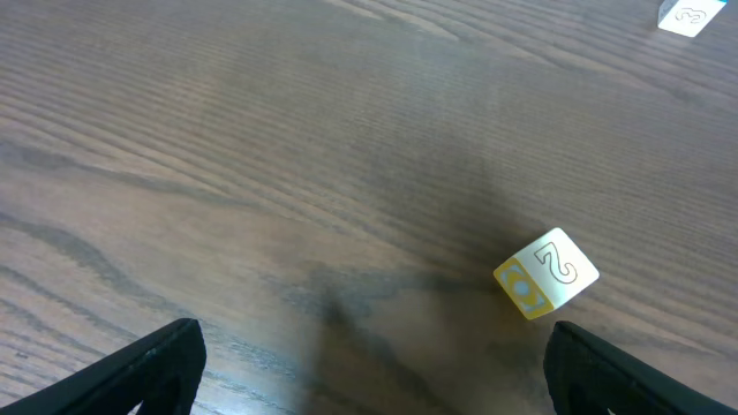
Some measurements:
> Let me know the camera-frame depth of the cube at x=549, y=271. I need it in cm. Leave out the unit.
17.1
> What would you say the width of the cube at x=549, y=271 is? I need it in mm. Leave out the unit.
40
